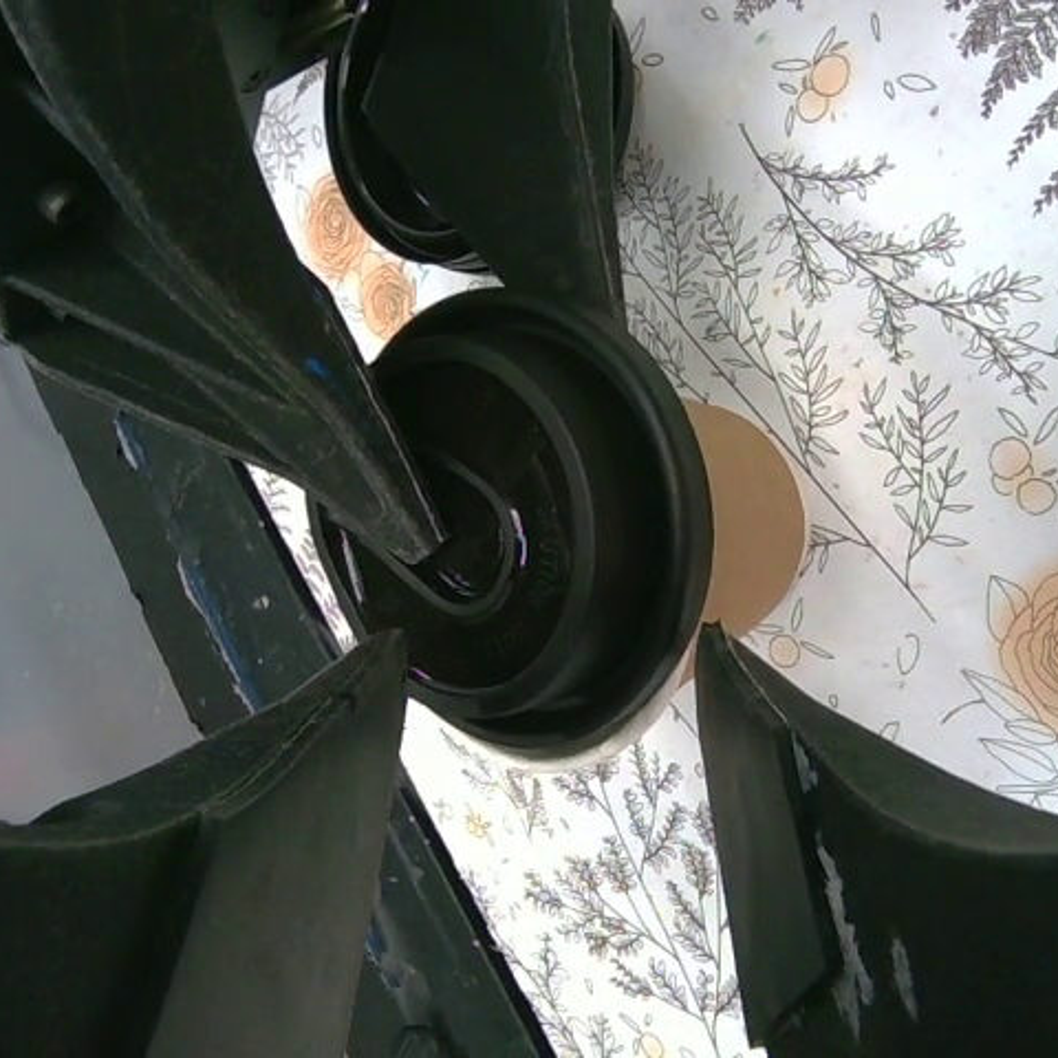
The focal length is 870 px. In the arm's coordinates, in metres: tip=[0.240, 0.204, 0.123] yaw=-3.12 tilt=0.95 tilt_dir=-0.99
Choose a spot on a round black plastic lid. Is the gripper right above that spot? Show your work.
Round black plastic lid: at (591, 497)
Where the gripper would land: (550, 649)
Gap right in the picture ≈ 0.010 m
Gap up in the picture ≈ 0.027 m
Picture right, in the arm's axes = (cos(yaw), sin(yaw)) = (cos(-3.12), sin(-3.12)) = (-1.000, -0.022)
Picture up, in the arm's axes = (-sin(yaw), cos(yaw)) = (0.022, -1.000)
Move = gap right × picture right + gap up × picture up = 0.010 × (-1.000, -0.022) + 0.027 × (0.022, -1.000) = (-0.009, -0.027) m
Target = tip + move = (0.240, 0.204) + (-0.009, -0.027) = (0.231, 0.177) m
Length of the move = √((-0.009)² + (-0.027)²) = 0.028 m
Lined up (within 0.02 m)? 0.028 ≥ 0.02, so no
